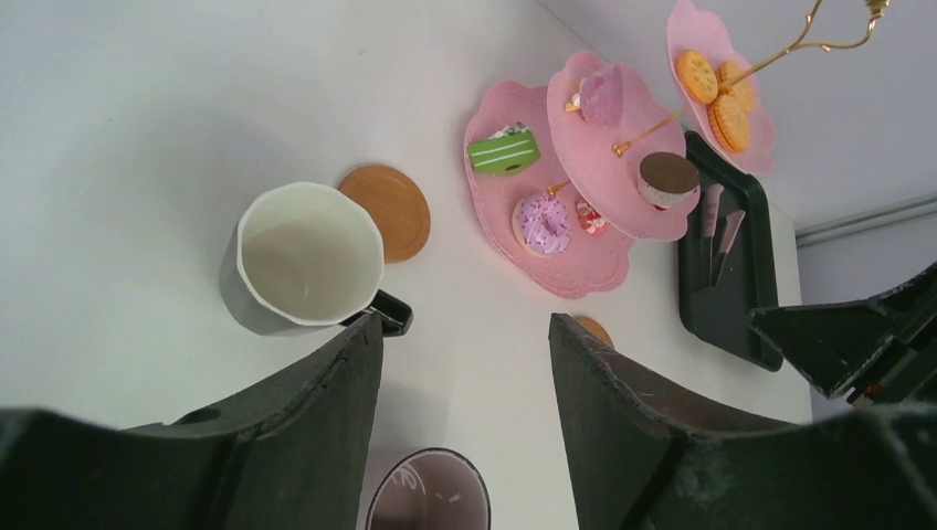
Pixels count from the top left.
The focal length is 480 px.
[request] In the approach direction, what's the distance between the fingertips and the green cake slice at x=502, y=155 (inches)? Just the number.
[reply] 12.0
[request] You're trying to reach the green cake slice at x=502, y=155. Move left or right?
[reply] right
